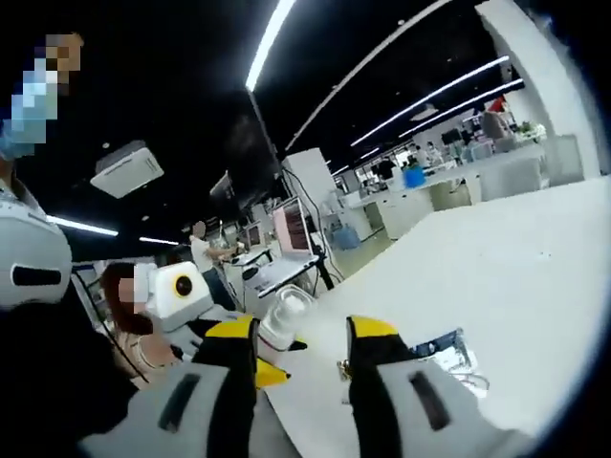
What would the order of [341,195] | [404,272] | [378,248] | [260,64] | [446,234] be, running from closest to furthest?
1. [404,272]
2. [446,234]
3. [260,64]
4. [378,248]
5. [341,195]

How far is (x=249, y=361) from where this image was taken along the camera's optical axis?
63mm

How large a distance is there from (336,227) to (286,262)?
339.2 cm

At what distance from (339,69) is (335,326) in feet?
9.945

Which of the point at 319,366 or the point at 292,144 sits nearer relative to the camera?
the point at 319,366

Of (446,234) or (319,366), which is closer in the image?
(319,366)

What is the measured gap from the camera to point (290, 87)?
2315 millimetres

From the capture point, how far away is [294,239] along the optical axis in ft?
2.718

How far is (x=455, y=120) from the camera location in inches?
133.50

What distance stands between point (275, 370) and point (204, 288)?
13.2cm

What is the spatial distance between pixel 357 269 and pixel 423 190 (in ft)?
4.711

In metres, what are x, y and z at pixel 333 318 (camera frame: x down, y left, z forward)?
(0.253, -0.078, 0.524)

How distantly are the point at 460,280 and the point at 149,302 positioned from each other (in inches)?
23.42

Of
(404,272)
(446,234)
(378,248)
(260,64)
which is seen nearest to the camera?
(404,272)

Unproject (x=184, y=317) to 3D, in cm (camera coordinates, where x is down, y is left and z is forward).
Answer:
(9.6, 13.1, 17.3)

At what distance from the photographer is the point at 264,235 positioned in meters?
1.628

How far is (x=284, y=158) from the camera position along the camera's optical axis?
459.6 centimetres

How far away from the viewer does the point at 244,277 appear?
87.6cm

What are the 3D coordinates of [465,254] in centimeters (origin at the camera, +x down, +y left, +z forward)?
(7.8, -47.9, 46.0)

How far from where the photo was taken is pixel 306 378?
0.328 meters

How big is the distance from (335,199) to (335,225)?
1.818 feet

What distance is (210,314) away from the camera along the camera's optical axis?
0.659ft

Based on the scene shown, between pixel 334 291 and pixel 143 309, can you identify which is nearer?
pixel 143 309
